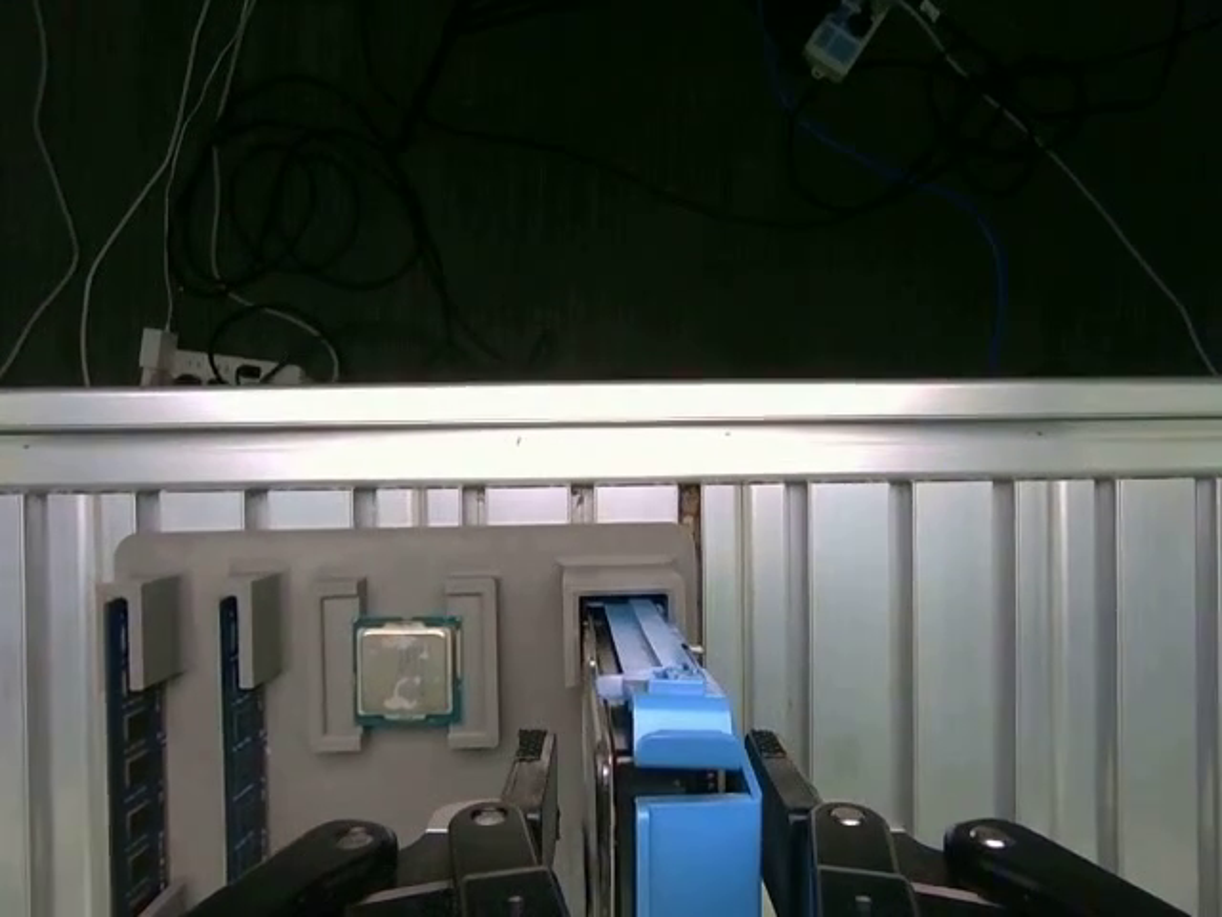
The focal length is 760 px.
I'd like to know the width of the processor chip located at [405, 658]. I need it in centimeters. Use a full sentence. The processor chip located at [405, 658] is approximately 3.4 centimeters in width.
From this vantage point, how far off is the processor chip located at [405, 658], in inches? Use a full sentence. From the viewpoint of this photo, the processor chip located at [405, 658] is 10.0 inches away.
